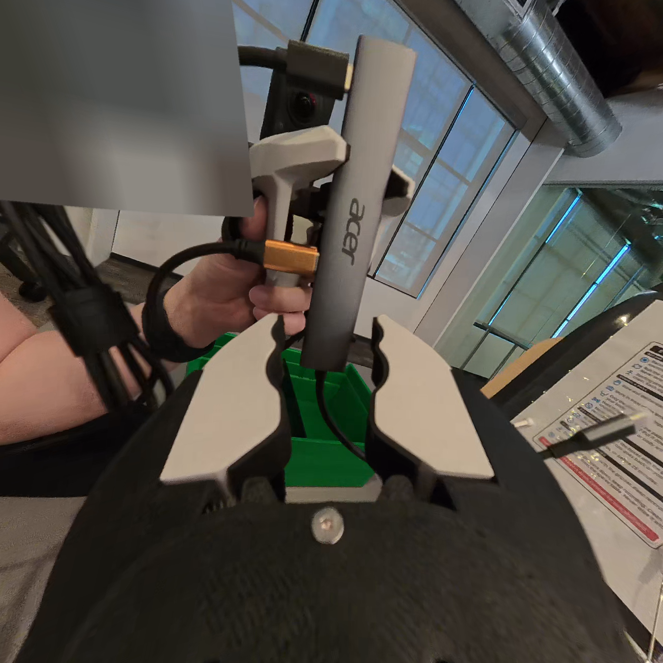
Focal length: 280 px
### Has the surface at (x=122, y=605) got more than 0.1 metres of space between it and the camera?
nope

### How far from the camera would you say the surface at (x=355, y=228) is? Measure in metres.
Estimated at 0.110 metres.

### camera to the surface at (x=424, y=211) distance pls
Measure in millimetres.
The camera is 3121 millimetres from the surface at (x=424, y=211).

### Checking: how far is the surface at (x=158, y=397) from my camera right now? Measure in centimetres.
41.0 centimetres, roughly.

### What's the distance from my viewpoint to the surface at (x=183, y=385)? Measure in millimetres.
The camera is 86 millimetres from the surface at (x=183, y=385).

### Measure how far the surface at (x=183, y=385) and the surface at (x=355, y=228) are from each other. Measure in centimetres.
Looks like 8.3 centimetres.

